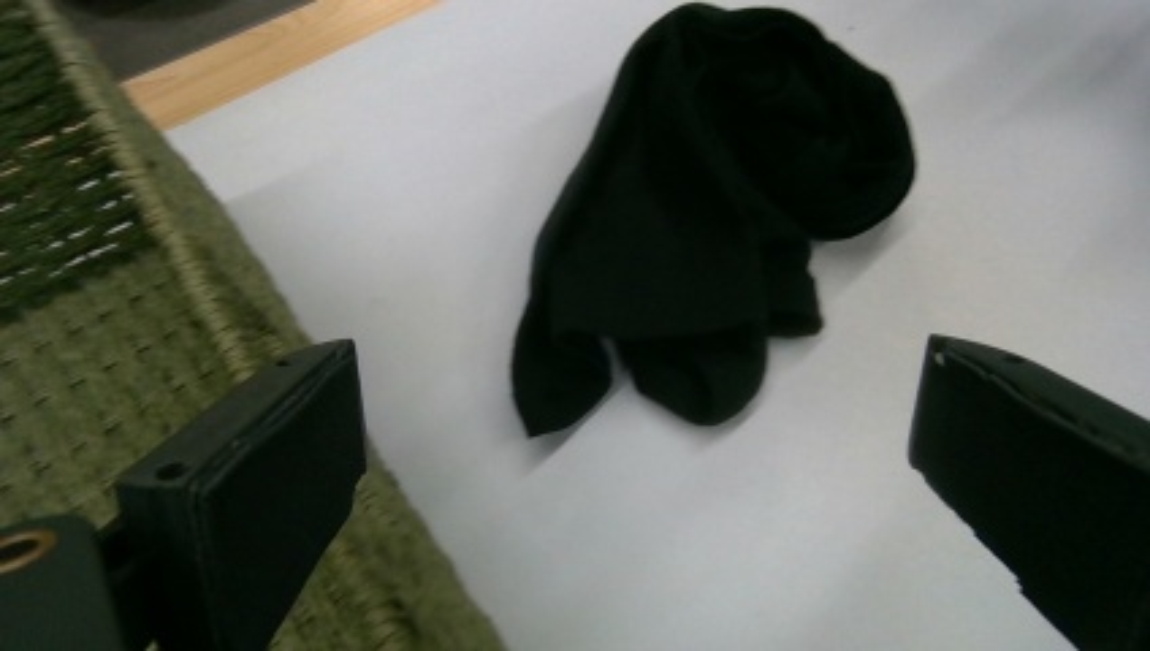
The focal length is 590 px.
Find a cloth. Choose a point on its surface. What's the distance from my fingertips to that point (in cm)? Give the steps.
Where the fingertips would meet: pixel (625, 364), depth: about 11.4 cm
Cloth: pixel (706, 221), depth: about 24.8 cm
Forward = object depth - fingertip depth = 24.8 - 11.4 = 13.4 cm
Right of the fingertips: about 4.5 cm
Down from the fingertips: about -5.2 cm
Distance = sqrt(forward^2 + right^2 + down^2) = sqrt(13.4^2 + 4.5^2 + (-5.2)^2) = 15.1 cm
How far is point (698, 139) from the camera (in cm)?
24.4
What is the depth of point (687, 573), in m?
0.221
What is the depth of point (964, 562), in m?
0.222
